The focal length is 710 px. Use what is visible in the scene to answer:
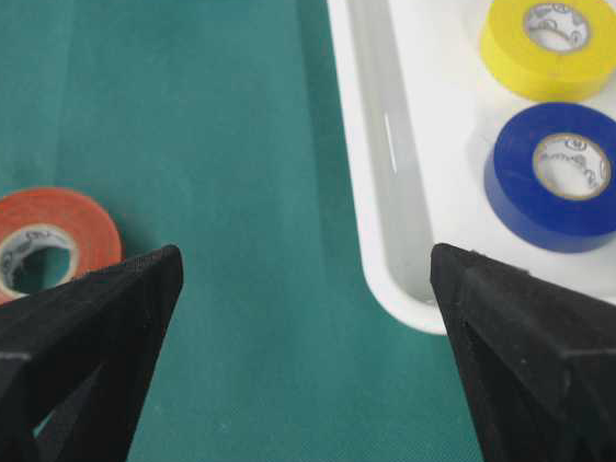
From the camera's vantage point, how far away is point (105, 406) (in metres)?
0.124

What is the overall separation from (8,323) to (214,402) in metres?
0.207

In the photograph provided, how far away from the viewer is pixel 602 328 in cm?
9.6

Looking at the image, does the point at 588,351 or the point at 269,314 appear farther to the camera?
the point at 269,314

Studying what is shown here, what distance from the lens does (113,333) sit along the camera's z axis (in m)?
0.121

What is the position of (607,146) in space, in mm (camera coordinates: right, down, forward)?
(145, -41, 344)

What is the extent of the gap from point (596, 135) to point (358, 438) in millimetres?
186

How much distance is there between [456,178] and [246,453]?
0.546 ft

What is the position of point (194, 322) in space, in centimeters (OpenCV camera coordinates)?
(-5.0, 4.1, 31.6)

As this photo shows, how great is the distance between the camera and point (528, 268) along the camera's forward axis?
13.13 inches

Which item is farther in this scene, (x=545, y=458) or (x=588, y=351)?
(x=545, y=458)

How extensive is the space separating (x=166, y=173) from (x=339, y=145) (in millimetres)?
88

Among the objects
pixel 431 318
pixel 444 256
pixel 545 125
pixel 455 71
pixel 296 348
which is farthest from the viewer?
pixel 455 71

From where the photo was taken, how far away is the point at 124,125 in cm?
36.3

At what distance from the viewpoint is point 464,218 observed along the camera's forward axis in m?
0.345

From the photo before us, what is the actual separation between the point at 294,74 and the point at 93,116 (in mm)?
106

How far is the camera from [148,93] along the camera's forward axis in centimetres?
37.3

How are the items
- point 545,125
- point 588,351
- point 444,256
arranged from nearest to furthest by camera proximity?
point 588,351
point 444,256
point 545,125

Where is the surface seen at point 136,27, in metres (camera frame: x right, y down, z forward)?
(-0.094, -0.112, 0.393)

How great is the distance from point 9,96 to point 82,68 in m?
0.040

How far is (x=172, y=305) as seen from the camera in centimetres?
16.0

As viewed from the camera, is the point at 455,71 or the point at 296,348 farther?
the point at 455,71

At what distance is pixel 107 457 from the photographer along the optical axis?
0.400 feet
